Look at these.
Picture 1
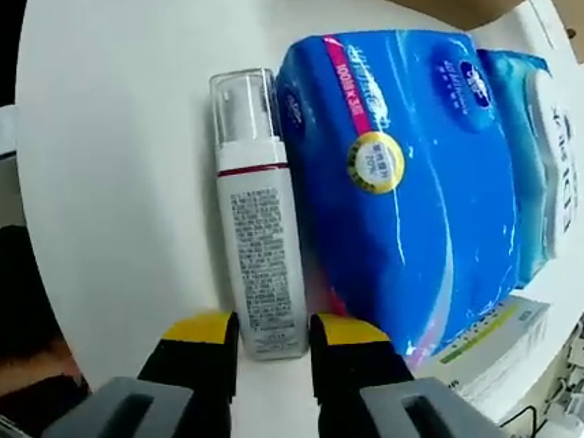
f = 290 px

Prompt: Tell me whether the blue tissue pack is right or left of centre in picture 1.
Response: right

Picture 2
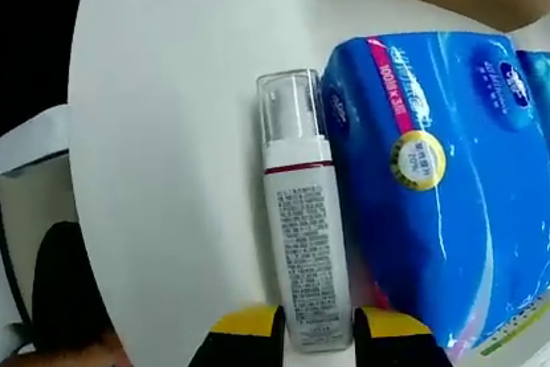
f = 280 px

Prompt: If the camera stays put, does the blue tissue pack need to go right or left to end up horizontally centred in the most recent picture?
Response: left

